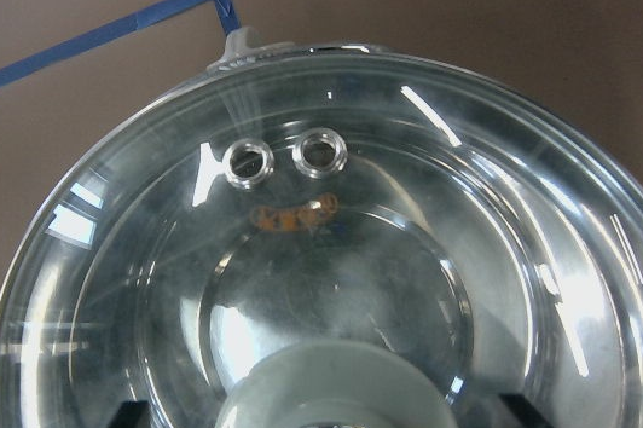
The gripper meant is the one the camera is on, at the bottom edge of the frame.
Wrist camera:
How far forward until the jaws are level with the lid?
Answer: approximately 0.11 meters
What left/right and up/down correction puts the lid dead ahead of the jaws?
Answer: left by 0.04 meters; up by 0.01 meters
